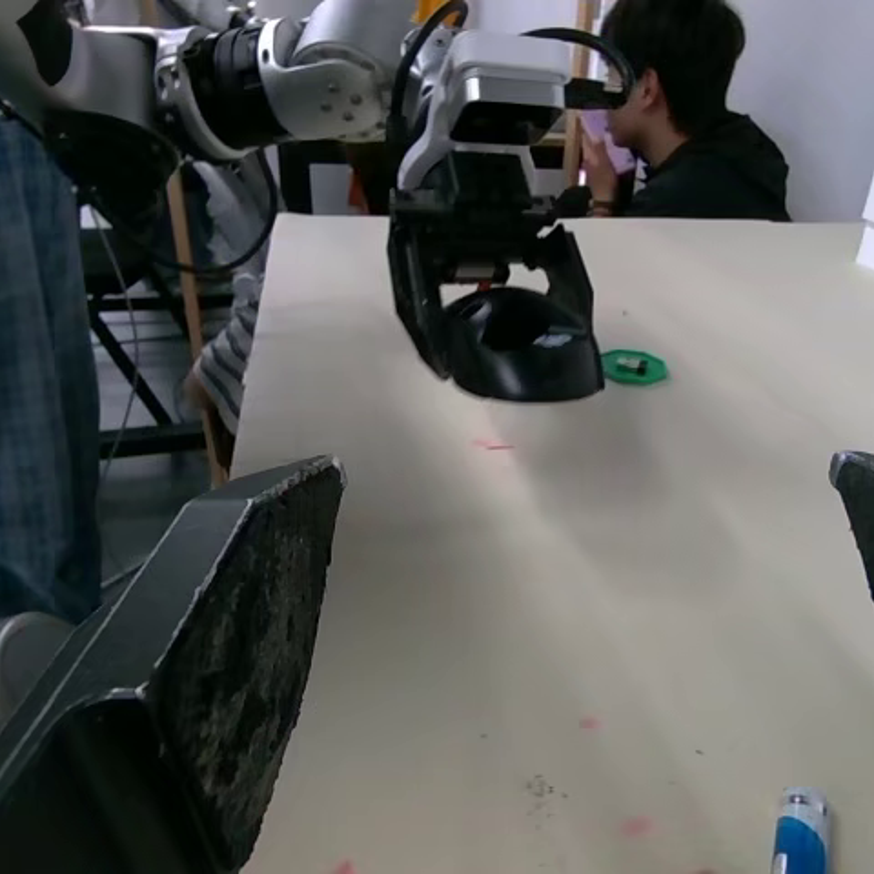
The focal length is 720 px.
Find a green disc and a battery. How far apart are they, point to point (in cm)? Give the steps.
Green disc: pixel (629, 366), depth ≈ 46.9 cm
Battery: pixel (798, 831), depth ≈ 19.7 cm
Offset across the image ≈ 15.2 cm
Depth offset = 46.9 - 19.7 = 27.2 cm
Distance = sqrt(offset across the image^2 + depth offset^2) = sqrt(15.2^2 + 27.2^2) = 31.2 cm
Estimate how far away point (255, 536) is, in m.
0.07
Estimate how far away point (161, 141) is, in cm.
35.9
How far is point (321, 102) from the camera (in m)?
0.35
